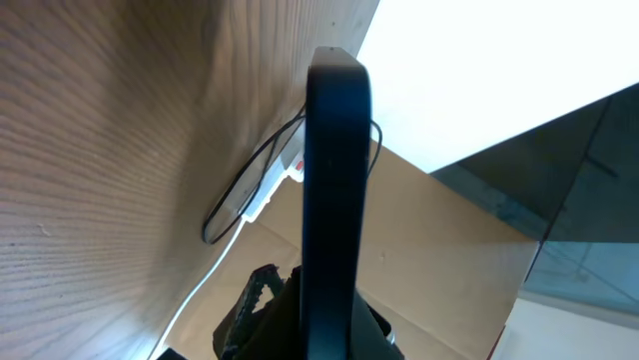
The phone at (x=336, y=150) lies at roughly 2.0 inches from the camera.
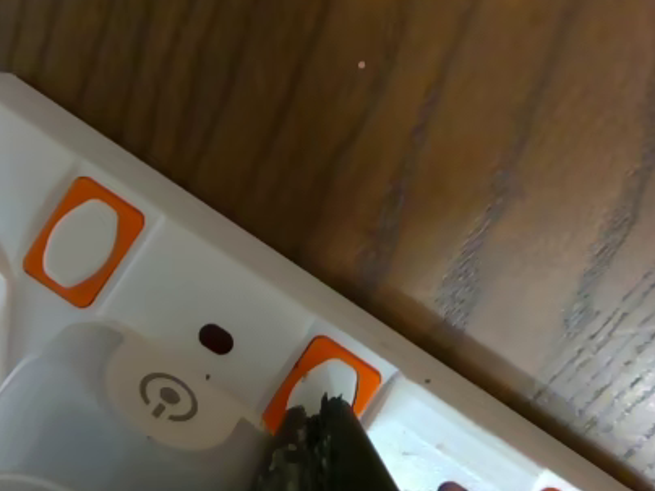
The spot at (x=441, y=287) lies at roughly 4.7 inches from the camera.
